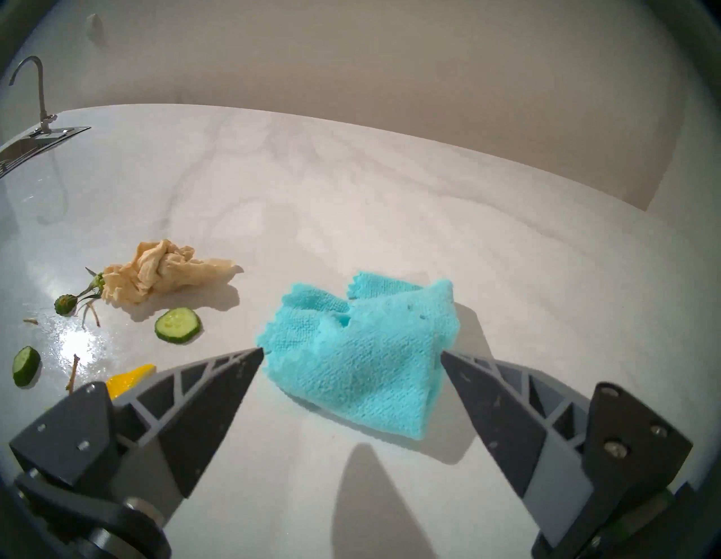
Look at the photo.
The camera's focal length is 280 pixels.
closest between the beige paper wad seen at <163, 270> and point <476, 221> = the beige paper wad seen at <163, 270>
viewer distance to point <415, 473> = 12.9 centimetres
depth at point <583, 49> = 50.7 centimetres
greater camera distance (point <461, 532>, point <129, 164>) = point <129, 164>
